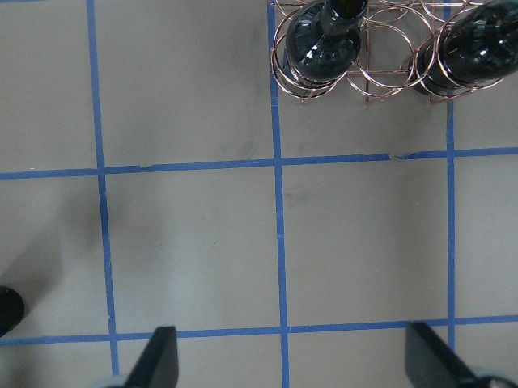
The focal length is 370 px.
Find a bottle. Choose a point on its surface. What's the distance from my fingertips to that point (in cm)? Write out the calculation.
Where the fingertips would meet: at (289, 332), depth ≈ 16.0 cm
Bottle: at (322, 34), depth ≈ 31.0 cm
Ahead = object depth - fingertip depth = 31.0 - 16.0 = 15.0 cm
Right of the fingertips ≈ 3.8 cm
Down from the fingertips ≈ -19.1 cm
Distance = √(ahead² + right² + down²) = √(15.0² + 3.8² + (-19.1)²) = 24.6 cm
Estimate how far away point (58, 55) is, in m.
0.50
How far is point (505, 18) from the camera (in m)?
0.32
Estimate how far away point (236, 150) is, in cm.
51.3
